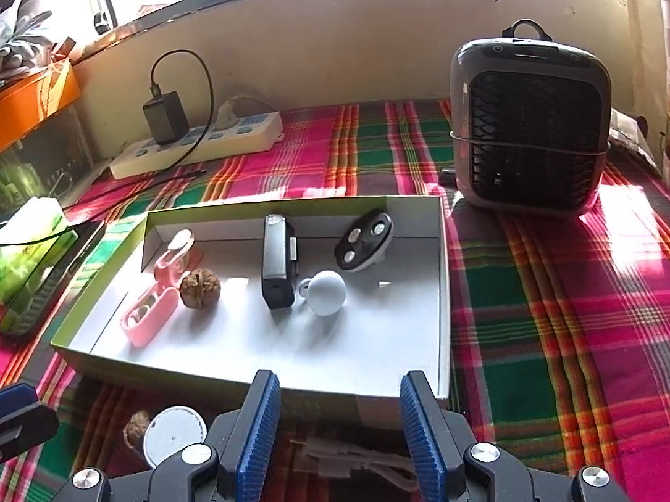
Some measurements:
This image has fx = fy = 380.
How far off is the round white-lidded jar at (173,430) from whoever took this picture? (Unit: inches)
Seen from the camera, the round white-lidded jar at (173,430) lies at a depth of 6.0 in.
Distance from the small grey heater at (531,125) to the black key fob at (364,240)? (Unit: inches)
The distance from the black key fob at (364,240) to the small grey heater at (531,125) is 5.5 in.
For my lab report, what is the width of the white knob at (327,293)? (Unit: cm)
A gripper closing on the white knob at (327,293) needs an opening of about 2.5 cm.
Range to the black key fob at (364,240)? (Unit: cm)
The distance from the camera to the black key fob at (364,240) is 24.1 cm.
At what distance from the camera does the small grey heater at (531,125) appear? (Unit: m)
The camera sees the small grey heater at (531,125) at a depth of 0.212 m.
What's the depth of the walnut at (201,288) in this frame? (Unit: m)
The distance between the lens and the walnut at (201,288) is 0.232 m.
